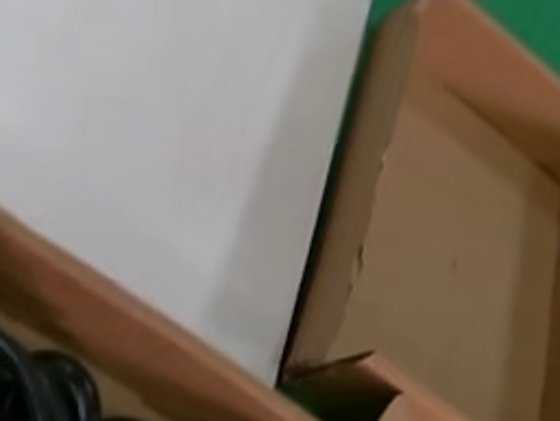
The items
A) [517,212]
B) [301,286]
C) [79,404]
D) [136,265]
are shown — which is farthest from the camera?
[517,212]

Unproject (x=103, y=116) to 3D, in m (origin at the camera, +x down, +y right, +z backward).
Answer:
(-0.040, -0.076, -0.363)

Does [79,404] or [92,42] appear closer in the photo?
[79,404]

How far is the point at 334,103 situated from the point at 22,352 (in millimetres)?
270

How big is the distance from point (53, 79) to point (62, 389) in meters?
0.143

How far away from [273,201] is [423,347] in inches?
4.47

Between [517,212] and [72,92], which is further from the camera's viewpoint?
[517,212]

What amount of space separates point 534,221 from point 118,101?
29.4 cm

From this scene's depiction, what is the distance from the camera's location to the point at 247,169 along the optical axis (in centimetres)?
40.6

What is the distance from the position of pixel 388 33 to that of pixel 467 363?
0.605 feet

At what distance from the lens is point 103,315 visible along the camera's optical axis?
0.277m

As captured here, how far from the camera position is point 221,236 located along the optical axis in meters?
0.383

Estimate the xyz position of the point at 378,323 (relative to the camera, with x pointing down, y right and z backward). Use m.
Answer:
(0.057, 0.047, -0.433)

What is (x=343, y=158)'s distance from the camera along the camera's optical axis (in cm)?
45.1

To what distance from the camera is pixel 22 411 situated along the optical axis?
230 mm

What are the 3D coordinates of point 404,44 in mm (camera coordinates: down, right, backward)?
(-86, 63, -464)

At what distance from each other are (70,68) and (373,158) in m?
0.147

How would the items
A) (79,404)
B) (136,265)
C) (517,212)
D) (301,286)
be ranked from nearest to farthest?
(79,404) → (136,265) → (301,286) → (517,212)

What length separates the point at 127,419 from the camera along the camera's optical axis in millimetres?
306

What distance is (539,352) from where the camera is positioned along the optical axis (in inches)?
20.08

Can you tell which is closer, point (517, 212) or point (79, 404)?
point (79, 404)

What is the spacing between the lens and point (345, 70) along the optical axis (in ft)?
1.570

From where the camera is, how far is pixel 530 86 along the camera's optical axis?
52.5 centimetres
